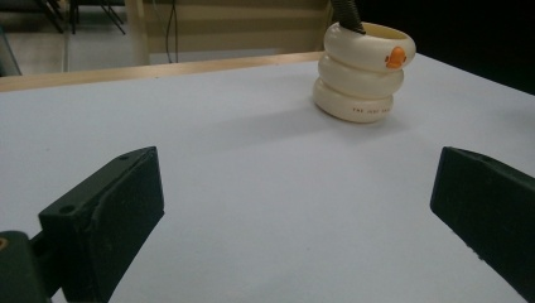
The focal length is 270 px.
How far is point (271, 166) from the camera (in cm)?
25.4
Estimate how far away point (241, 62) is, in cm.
52.2
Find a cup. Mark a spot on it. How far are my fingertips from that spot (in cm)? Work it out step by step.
Where the fingertips would meet: pixel (290, 169), depth ≈ 11.4 cm
Cup: pixel (365, 76), depth ≈ 29.8 cm
Forward = object depth - fingertip depth = 29.8 - 11.4 = 18.4 cm
Right of the fingertips ≈ 9.7 cm
Down from the fingertips ≈ -9.0 cm
Total distance = √(forward² + right² + down²) = √(18.4² + 9.7² + (-9.0)²) = 22.7 cm
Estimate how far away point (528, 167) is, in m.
0.304
